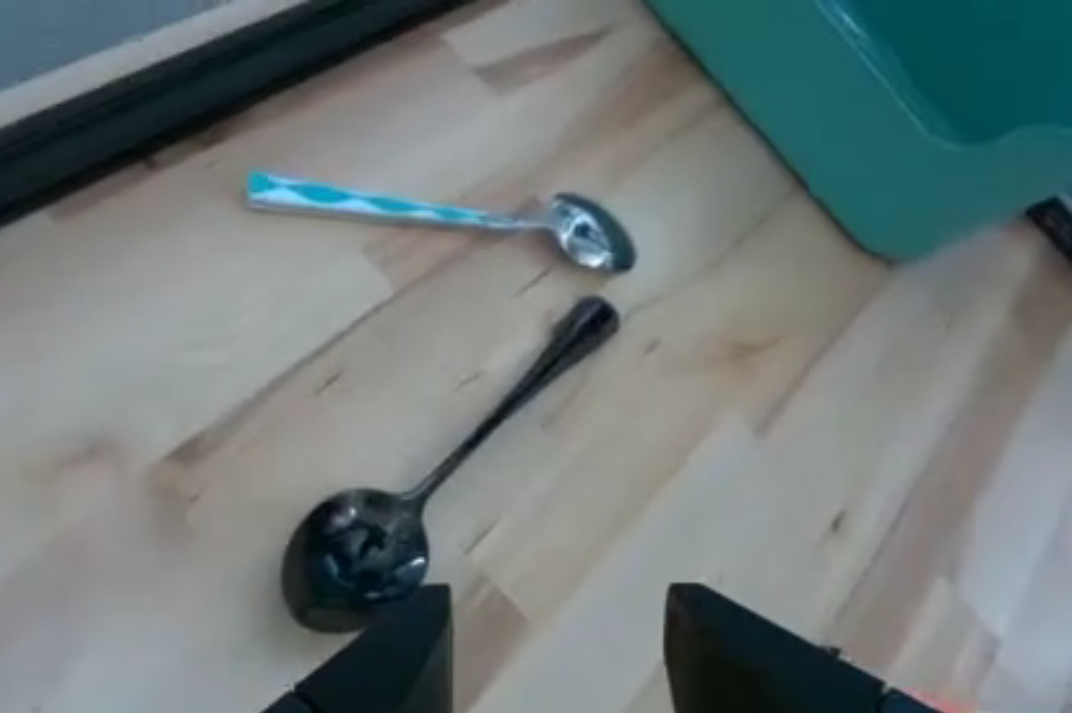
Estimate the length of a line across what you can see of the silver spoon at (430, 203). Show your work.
Real size ≈ 17.3 cm
Edges: (254, 171), (631, 240)
Size in the image = √((631 - 254)² + (240 - 171)²) = 383 px
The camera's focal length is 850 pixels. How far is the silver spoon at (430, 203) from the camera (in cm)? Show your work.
Distance from the camera = focal length × real size / size in the image = 850 × 17.3 / 383 = 38.4 cm
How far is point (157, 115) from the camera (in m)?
0.31
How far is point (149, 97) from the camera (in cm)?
30.6
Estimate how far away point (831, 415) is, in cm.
41.2
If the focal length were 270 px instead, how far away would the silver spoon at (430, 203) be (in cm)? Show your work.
Distance from the camera = focal length × real size / size in the image = 270 × 17.3 / 383 = 12.2 cm
